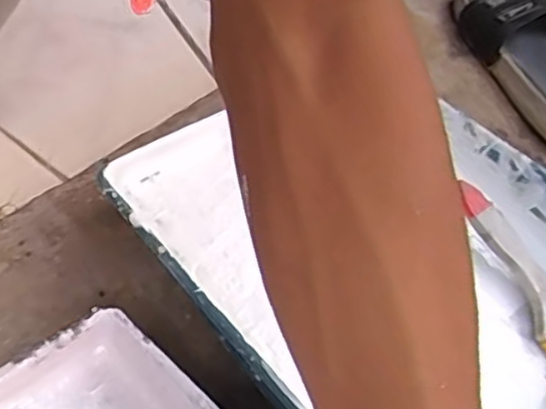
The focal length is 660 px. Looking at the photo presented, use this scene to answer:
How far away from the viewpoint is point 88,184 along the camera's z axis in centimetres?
46.5

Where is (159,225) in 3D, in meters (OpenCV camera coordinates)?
(-0.072, 0.013, 0.413)

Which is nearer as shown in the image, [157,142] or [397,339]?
[397,339]

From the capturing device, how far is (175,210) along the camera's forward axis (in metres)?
0.424

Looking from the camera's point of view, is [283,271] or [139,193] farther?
[139,193]

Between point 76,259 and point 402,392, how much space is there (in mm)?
267

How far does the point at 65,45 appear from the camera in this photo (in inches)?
24.33

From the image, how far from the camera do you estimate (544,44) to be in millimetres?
719

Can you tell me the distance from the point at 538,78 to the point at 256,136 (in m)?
0.521

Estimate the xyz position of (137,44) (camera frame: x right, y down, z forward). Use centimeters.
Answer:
(-13.5, -15.9, 64.2)

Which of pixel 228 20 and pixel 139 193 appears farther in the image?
pixel 139 193

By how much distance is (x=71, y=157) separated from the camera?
0.510 meters

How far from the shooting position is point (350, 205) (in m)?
0.223

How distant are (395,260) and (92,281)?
0.251 metres

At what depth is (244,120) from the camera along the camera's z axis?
0.799 feet

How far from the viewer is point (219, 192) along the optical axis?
43.8cm

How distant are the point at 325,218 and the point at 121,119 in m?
0.368

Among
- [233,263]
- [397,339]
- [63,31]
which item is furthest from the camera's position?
[63,31]

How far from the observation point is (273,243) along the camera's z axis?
0.779 feet

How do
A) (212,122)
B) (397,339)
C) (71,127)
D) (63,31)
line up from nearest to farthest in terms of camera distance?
1. (397,339)
2. (212,122)
3. (71,127)
4. (63,31)

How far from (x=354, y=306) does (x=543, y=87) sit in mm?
525

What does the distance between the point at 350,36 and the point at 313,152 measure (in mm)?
41

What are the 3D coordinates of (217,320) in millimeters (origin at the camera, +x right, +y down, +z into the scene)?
(-30, 62, 353)
